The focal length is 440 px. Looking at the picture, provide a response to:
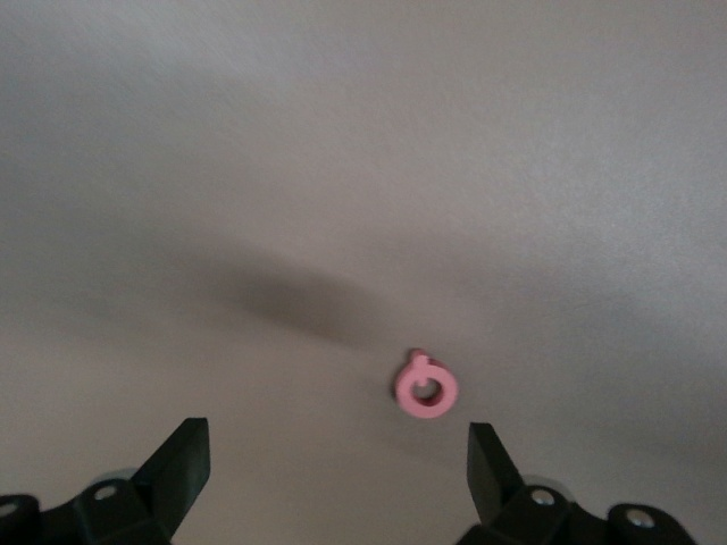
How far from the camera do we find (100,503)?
0.100 m

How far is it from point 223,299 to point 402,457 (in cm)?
13.8

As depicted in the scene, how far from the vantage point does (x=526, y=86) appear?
204 millimetres

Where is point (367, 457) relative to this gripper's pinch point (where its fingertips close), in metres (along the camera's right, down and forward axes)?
(0.011, 0.043, 0.094)

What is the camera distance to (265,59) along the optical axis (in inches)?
7.92

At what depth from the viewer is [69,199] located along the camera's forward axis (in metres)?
0.218

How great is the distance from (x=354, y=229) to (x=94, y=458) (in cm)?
20.6

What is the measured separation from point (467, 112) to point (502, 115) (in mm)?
17

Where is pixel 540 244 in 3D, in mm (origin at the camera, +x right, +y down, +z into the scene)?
(88, -17, 224)

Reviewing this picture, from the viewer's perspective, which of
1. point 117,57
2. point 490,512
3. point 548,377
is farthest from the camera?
point 548,377

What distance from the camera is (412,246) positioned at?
0.225 meters

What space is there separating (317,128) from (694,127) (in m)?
0.181

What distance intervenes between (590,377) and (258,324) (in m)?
0.186

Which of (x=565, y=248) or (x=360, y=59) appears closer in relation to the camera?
(x=360, y=59)

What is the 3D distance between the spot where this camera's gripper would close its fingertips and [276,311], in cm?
9.0

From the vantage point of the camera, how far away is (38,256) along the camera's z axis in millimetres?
225

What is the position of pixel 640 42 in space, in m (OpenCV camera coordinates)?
(0.125, -0.107, 0.200)

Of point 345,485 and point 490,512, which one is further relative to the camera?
point 345,485

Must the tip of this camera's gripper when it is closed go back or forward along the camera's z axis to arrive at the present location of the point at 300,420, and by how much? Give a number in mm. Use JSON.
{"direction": "forward", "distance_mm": 87}

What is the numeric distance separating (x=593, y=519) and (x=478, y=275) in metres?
0.138

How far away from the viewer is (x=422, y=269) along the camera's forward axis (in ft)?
0.748

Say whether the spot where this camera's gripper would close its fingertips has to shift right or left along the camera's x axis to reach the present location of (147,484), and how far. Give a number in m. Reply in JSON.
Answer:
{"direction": "left", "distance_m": 0.047}

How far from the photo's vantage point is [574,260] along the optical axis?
22.7 cm

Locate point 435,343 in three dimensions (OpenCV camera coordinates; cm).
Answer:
(3.7, 3.6, 23.9)

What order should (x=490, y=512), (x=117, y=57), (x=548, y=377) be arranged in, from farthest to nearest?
1. (x=548, y=377)
2. (x=117, y=57)
3. (x=490, y=512)

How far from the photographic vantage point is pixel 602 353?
0.241 metres

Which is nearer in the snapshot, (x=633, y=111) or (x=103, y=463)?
(x=633, y=111)
